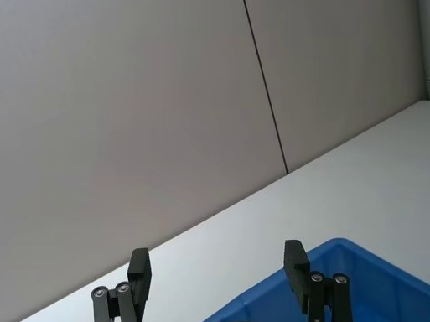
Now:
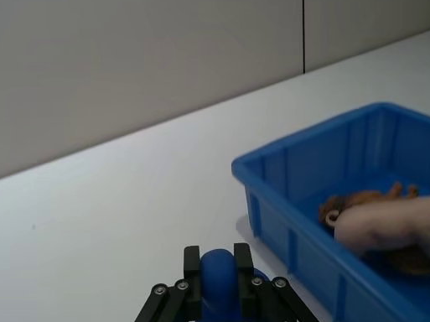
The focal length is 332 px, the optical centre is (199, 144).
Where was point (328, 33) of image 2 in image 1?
[304, 133]
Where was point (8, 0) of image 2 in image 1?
[7, 172]
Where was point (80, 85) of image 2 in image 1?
[75, 229]
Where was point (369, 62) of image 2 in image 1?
[348, 154]
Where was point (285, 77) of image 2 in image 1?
[270, 180]
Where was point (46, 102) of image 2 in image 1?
[46, 249]
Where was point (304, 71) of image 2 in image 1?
[287, 171]
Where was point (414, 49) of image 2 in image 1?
[390, 134]
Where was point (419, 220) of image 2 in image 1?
out of view
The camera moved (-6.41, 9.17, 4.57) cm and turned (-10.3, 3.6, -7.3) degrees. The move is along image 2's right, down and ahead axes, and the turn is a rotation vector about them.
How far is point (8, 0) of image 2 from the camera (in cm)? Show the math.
Match in image 1: (7, 172)
Lens distortion: small
Corrected for the turn = (7, 172) rotated by (10.3, -3.6, 7.3) degrees = (-22, 85)
Parallax in y = 85 - 0 = 85 px
Pixels from centre = 85 - 144 = -59 px
Depth = (focal length * move down - pixels from centre * move ahead) / parallax = (332 * 9.17 - (-59) * 4.57) / 85 = (3044.44 - (-269.63)) / 85 = 3314.07 / 85 = 39.0 cm
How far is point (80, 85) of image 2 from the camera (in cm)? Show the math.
Match in image 1: (75, 229)
Lens distortion: small
Corrected for the turn = (75, 229) rotated by (10.3, -3.6, 7.3) degrees = (48, 152)
Parallax in y = 152 - 85 = 67 px
Pixels from centre = 152 - 144 = 8 px
Depth = (focal length * move down - pixels from centre * move ahead) / parallax = (332 * 9.17 - 8 * 4.57) / 67 = (3044.44 - 36.56) / 67 = 3007.88 / 67 = 44.9 cm
